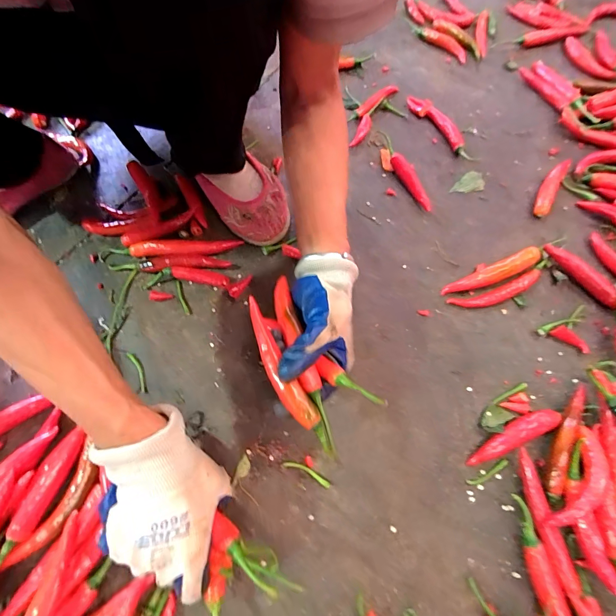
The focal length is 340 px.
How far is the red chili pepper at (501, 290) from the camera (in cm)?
42.9
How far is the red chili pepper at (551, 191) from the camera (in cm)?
49.3
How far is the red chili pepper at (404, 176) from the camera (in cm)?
50.3
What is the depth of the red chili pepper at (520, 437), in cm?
36.1
